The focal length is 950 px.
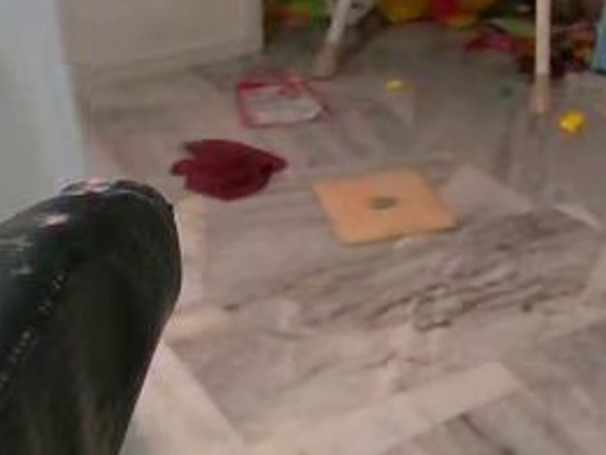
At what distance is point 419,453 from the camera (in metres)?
1.192

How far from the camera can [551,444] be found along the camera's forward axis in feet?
3.927

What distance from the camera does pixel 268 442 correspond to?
1.215 metres

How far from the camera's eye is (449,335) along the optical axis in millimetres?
1383

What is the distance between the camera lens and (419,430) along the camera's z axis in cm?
122.7

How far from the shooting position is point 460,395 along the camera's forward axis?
1.279m

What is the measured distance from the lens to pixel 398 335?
1386 millimetres

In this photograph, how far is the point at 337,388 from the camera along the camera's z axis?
129.5 centimetres
